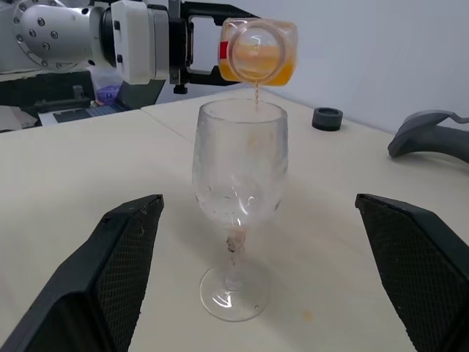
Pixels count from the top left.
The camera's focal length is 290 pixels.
**Question:** Check whether the width of the orange drink is under 0.1 meters.
**Answer:** Yes

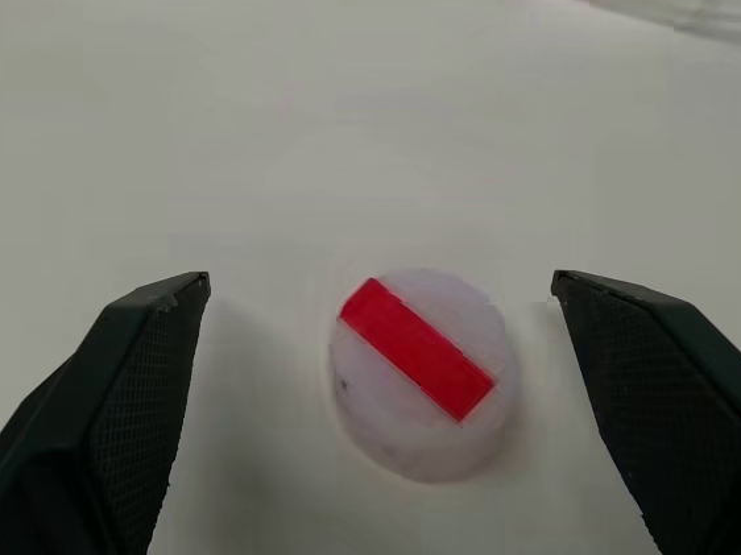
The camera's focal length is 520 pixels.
**Question:** Check whether the width of the cap is under 0.05 meters.
**Answer:** Yes

